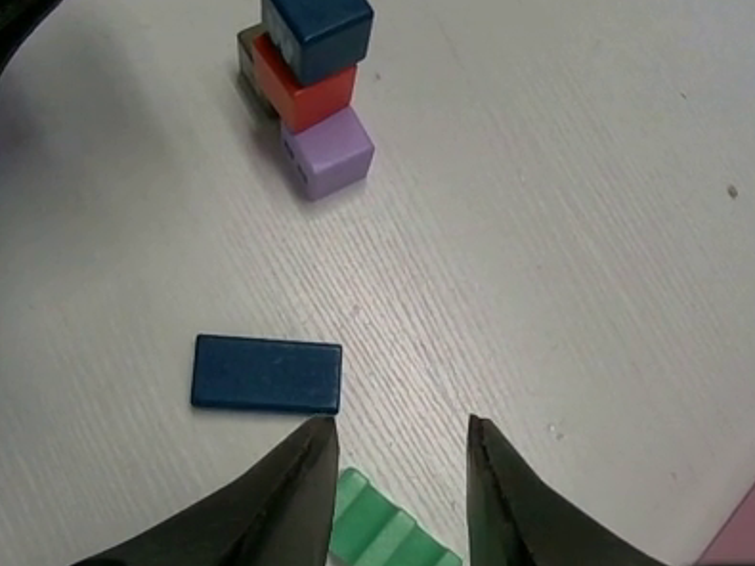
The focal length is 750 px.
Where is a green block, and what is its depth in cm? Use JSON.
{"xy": [379, 542], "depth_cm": 28.9}
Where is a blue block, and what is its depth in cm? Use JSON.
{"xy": [314, 8], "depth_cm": 25.7}
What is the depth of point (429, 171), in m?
0.351
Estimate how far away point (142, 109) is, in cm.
32.9
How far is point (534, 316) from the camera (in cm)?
34.8
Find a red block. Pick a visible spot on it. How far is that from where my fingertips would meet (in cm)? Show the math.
Where the fingertips would meet: at (400, 437), depth ~ 14.9 cm
Red block: at (302, 108), depth ~ 29.3 cm
Ahead = object depth - fingertip depth = 29.3 - 14.9 = 14.4 cm
Right of the fingertips ~ -4.5 cm
Down from the fingertips ~ -11.3 cm
Total distance = sqrt(ahead**2 + right**2 + down**2) = sqrt(14.4**2 + (-4.5)**2 + (-11.3)**2) = 18.8 cm
